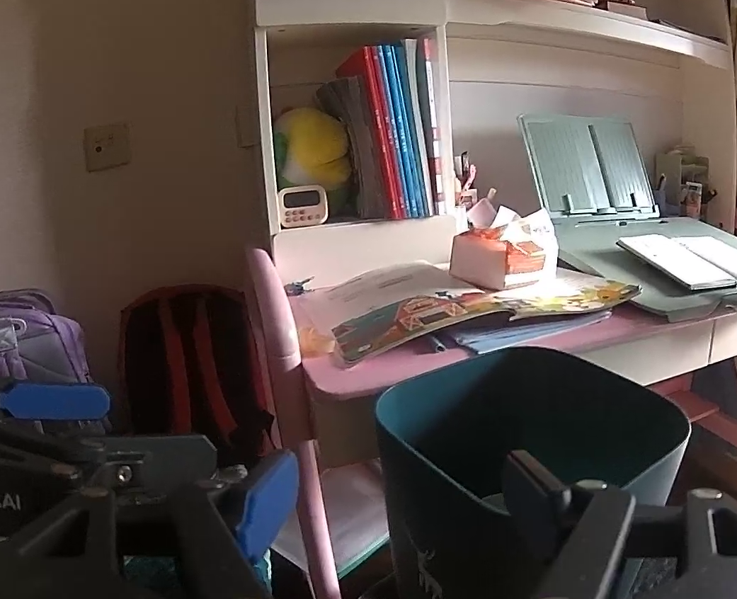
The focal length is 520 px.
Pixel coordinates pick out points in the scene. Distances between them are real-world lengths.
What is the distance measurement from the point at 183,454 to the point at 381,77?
2.402 feet

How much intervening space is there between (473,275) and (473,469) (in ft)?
0.827

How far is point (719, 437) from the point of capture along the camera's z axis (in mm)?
1222

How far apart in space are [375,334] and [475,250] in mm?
192

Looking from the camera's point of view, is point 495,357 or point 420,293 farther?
point 420,293

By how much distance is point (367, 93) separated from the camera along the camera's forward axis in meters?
0.787

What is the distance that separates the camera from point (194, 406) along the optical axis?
0.929 meters

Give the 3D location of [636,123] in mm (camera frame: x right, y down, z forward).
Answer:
(666, -456, 1155)

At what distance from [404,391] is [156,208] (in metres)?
0.695

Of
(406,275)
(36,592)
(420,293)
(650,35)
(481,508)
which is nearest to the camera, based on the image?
(36,592)

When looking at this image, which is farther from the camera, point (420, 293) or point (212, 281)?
point (212, 281)

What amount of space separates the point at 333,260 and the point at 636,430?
536mm

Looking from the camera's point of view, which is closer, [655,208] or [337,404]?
[337,404]

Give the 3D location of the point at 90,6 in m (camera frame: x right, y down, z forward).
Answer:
(-0.548, -0.578, 0.809)

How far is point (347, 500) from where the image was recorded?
1008 mm

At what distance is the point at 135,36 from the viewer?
85.2 centimetres

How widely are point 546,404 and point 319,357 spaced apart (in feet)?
0.800

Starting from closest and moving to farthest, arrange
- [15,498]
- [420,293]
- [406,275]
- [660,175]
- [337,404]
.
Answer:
[15,498] < [337,404] < [420,293] < [406,275] < [660,175]

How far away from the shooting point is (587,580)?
58 mm

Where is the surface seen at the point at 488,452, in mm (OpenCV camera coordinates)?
(130, 166, 546)

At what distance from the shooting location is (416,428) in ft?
1.610

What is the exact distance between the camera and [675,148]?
1196mm

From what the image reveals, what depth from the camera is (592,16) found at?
2.867ft
